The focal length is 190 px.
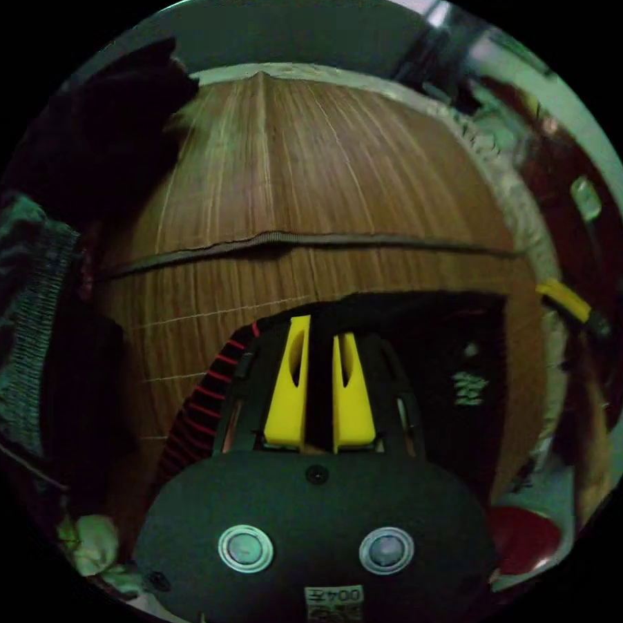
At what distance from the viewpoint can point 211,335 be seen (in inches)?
10.10

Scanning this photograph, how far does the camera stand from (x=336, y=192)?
33.7 cm

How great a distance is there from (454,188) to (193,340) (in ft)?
2.62

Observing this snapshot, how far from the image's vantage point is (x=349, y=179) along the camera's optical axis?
351 mm

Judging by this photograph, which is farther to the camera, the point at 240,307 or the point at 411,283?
the point at 411,283

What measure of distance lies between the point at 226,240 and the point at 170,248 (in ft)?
0.32

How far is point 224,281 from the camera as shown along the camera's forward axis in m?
0.27

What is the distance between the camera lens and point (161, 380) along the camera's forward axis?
22.8cm

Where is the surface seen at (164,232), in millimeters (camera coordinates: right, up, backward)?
(-249, 137, -261)

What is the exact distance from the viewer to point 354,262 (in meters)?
0.32

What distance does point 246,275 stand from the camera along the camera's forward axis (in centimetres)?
28.0

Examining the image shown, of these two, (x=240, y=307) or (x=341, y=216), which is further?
(x=341, y=216)

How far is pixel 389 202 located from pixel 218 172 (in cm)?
35.3

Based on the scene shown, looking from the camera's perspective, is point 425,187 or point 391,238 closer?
point 391,238

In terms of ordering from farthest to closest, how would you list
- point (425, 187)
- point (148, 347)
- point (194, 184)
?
point (425, 187)
point (194, 184)
point (148, 347)

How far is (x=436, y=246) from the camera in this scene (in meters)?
0.38

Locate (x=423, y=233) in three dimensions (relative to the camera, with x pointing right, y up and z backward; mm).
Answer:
(249, 178, -373)

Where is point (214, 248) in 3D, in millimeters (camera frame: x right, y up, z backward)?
(-150, 99, -273)

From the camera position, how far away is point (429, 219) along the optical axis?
0.39 meters

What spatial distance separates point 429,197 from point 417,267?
23.4 cm

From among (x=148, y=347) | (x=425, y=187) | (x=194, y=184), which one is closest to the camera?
(x=148, y=347)

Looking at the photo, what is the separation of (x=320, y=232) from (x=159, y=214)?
298 millimetres

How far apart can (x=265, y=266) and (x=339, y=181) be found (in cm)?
24.0
